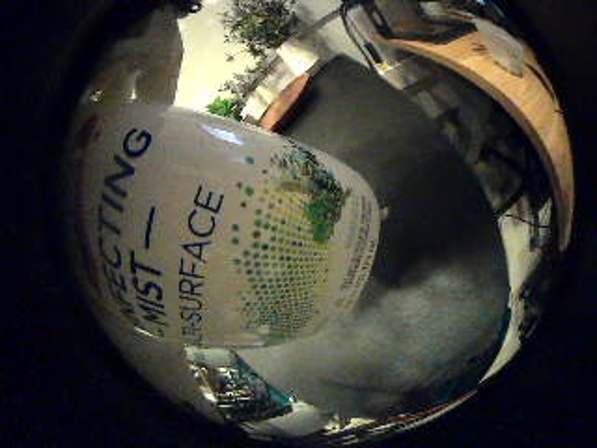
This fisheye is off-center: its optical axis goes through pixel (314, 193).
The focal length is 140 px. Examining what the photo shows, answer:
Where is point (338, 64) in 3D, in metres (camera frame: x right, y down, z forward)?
(0.063, -0.378, 0.333)

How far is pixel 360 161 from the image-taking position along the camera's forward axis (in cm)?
15.8

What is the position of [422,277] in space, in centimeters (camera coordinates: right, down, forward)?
(8.0, 6.7, 7.9)

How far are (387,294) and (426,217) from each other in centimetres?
7.0

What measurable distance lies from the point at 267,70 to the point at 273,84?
0.078 meters

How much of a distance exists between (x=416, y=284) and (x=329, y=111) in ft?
0.930

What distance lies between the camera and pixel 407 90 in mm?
556

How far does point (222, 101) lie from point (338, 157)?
0.498m

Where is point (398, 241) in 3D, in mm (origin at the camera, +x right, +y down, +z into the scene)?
(67, 44, 103)

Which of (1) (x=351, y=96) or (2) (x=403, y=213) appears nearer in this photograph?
(2) (x=403, y=213)

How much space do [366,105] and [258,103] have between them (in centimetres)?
49.5

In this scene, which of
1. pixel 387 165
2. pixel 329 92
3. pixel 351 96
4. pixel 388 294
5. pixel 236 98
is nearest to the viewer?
pixel 388 294

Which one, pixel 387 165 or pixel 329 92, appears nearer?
pixel 387 165

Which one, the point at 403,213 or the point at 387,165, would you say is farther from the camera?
the point at 387,165

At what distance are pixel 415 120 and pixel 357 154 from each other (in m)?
0.079

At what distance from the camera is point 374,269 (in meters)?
0.106

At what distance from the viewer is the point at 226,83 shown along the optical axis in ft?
1.367

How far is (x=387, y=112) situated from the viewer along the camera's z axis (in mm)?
156

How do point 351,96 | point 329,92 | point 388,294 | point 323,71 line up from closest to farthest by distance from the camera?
point 388,294, point 351,96, point 329,92, point 323,71

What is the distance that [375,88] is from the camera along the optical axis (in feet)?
0.613

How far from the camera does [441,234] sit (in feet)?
0.268

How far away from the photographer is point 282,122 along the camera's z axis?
1.104ft

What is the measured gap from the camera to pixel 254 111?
0.506 meters
